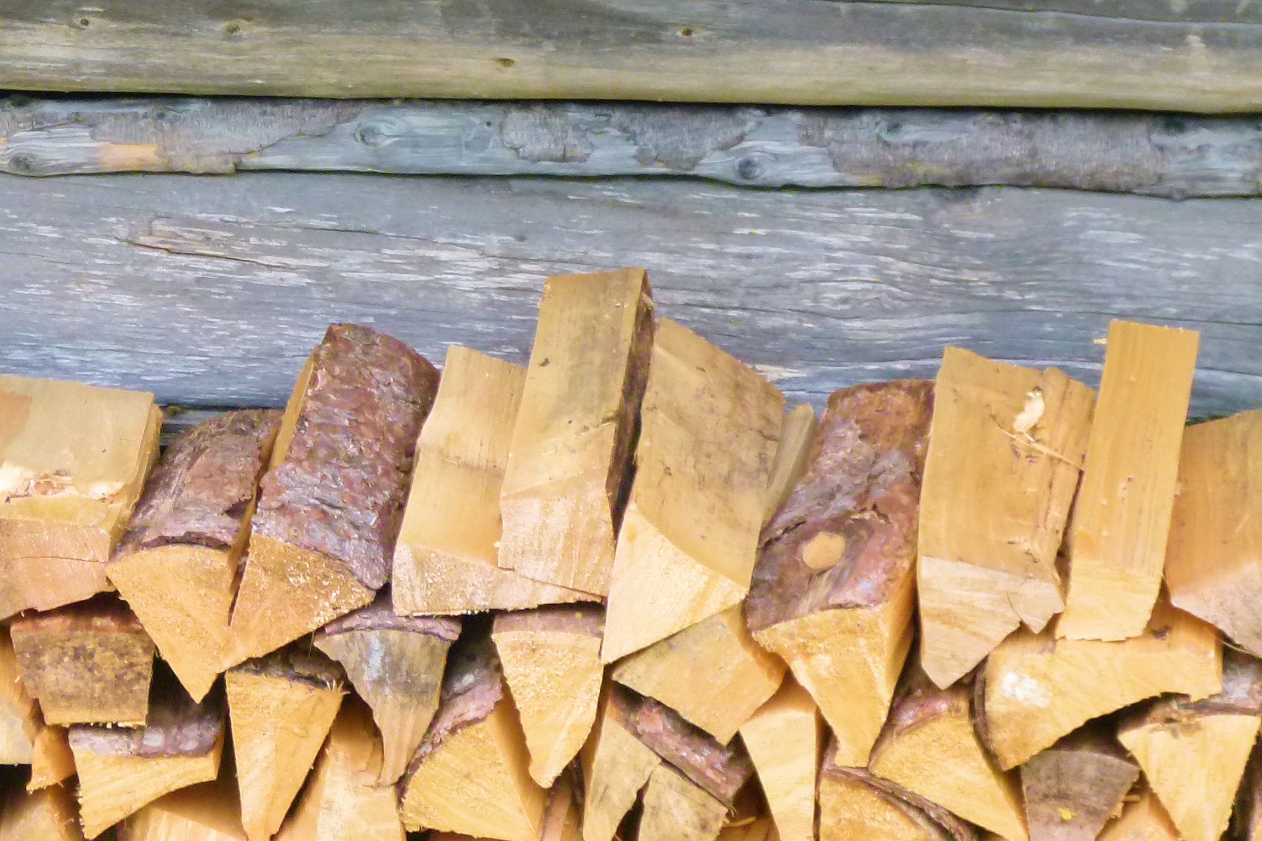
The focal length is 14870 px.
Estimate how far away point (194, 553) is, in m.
9.400
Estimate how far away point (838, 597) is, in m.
9.015
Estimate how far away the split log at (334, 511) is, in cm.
907.4
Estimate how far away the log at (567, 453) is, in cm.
904.4
